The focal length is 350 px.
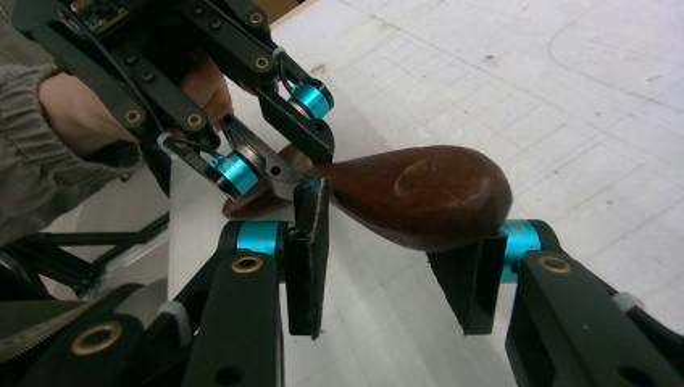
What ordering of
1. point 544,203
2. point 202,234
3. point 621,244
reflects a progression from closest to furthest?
point 621,244, point 544,203, point 202,234

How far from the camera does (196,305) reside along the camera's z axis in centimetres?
7.0

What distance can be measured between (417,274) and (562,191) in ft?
0.236

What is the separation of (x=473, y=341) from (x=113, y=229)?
1904 millimetres

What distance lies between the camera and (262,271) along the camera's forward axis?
6.6cm

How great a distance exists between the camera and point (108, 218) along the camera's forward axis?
1.755m

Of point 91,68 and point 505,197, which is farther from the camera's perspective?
point 91,68

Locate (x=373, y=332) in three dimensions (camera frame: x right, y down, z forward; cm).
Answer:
(1.3, 5.9, 14.7)

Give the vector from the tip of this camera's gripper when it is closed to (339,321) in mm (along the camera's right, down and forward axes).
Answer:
(-10, 49, 45)

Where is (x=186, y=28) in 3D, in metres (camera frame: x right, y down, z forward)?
(-0.069, -0.074, 0.155)

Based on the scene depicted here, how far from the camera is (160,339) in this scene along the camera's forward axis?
5.9 centimetres

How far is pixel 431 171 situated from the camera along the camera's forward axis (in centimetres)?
7.6

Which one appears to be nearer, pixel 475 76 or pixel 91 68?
pixel 91 68

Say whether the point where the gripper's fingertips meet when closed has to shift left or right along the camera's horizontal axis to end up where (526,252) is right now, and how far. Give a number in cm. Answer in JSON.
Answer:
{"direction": "right", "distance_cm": 3.0}

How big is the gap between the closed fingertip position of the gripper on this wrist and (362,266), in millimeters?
64

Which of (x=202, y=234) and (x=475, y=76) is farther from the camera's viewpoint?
(x=202, y=234)

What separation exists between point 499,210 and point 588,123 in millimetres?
135

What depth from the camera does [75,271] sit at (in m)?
1.417

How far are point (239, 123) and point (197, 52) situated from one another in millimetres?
68

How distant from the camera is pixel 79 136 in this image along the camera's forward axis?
25.5cm

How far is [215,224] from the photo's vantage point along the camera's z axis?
0.807 ft

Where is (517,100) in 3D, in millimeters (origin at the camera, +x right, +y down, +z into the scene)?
(98, -52, 194)

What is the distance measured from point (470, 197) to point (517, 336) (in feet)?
0.105

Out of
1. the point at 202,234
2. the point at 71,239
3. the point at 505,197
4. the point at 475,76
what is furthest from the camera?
the point at 71,239

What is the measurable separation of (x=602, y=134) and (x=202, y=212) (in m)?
0.250

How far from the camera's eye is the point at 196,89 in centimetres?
17.8

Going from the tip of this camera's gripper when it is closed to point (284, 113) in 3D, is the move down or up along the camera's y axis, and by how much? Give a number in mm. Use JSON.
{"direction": "up", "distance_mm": 40}
